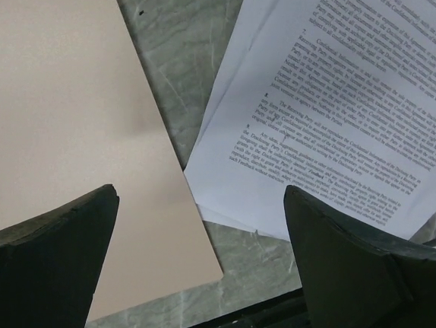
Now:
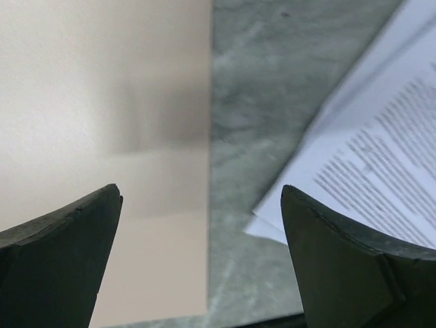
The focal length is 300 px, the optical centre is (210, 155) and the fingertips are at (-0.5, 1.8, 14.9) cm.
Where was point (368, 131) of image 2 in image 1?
[270, 100]
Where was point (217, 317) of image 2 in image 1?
[190, 312]
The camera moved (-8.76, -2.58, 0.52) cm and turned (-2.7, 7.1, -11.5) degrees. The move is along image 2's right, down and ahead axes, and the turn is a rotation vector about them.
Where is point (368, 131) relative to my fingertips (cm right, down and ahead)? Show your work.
Same point in image 1: (270, 100)
Lens distortion: small
Without the rotation = (270, 100) rotated by (2.7, -7.1, 11.5) degrees = (244, 96)
Parallax in x = 244 - 368 = -124 px
Pixels from centre = 244 - 210 = 34 px
Depth = (focal length * move right - pixels from centre * move ahead) / parallax = (300 * (-8.76) - 34 * 0.52) / (-124) = (-2628 - 17.68) / (-124) = -2645.68 / (-124) = 21.3 cm
Right of the camera: about 11.3 cm
Down from the camera: about -1.8 cm
Offset = (right, down, depth) - fingertips = (11.3, -1.8, 21.3) - (-0.5, 1.8, 14.9) = (11.8, -3.6, 6.4) cm
Between the fingers? no
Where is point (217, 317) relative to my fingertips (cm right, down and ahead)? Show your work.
Same point in image 1: (190, 312)
Lens distortion: small
Without the rotation = (190, 312) rotated by (2.7, -7.1, 11.5) degrees = (124, 287)
Parallax in x = 124 - 217 = -93 px
Pixels from centre = 124 - 210 = -86 px
Depth = (focal length * move right - pixels from centre * move ahead) / parallax = (300 * (-8.76) - (-86) * 0.52) / (-93) = (-2628 - (-44.72)) / (-93) = -2583.28 / (-93) = 27.8 cm
Right of the camera = (x - centre x) * depth / focal length = (217 - 210) * 27.8 / 300 = 0.6 cm
Down from the camera = (y - centre y) * depth / focal length = (317 - 155) * 27.8 / 300 = 15.0 cm
Offset = (right, down, depth) - fingertips = (0.6, 15.0, 27.8) - (-0.5, 1.8, 14.9) = (1.1, 13.2, 12.9) cm
Between the fingers? no
